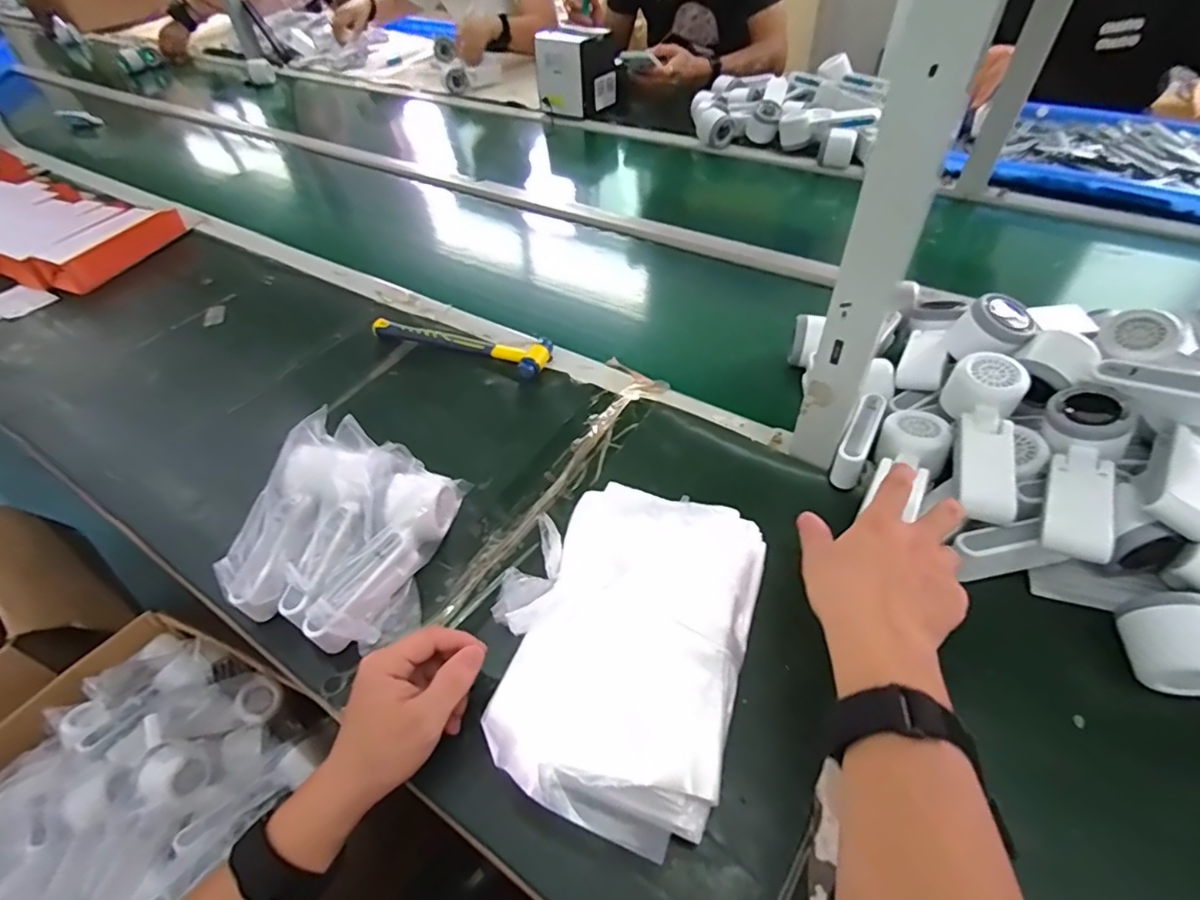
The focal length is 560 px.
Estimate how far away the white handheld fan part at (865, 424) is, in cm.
54.7
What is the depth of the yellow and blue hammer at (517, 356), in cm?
71.5
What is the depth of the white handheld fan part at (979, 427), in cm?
47.6
